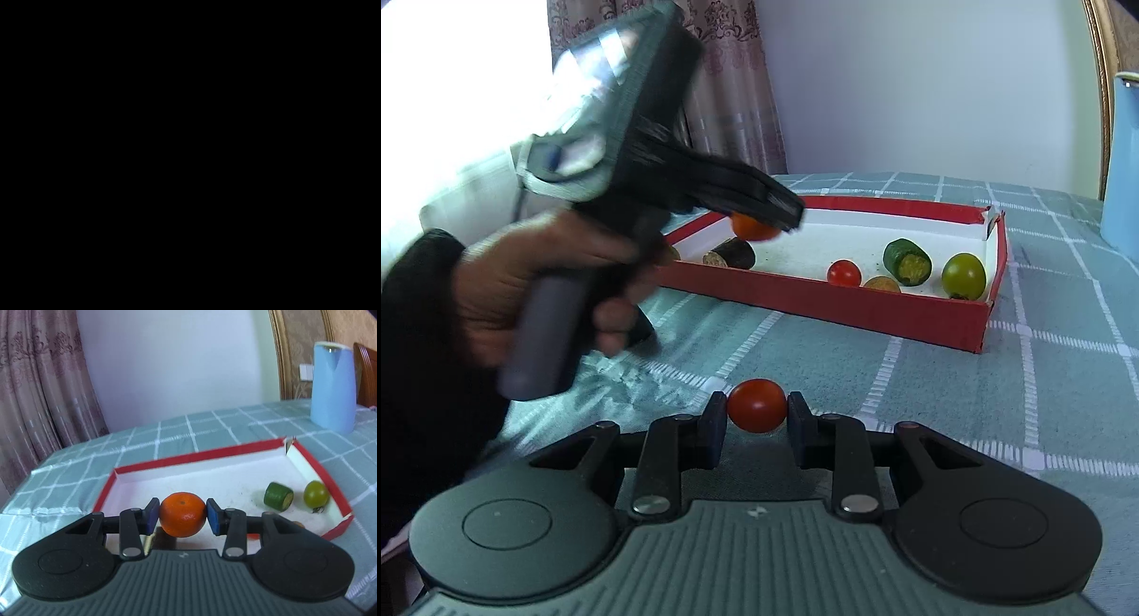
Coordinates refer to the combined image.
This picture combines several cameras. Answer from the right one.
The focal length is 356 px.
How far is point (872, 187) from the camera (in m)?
0.536
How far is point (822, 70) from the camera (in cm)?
105.5
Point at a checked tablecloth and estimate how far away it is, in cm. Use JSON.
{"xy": [997, 402], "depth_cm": 15.1}
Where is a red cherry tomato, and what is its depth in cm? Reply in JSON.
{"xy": [757, 405], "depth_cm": 11.9}
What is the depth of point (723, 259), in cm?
29.3
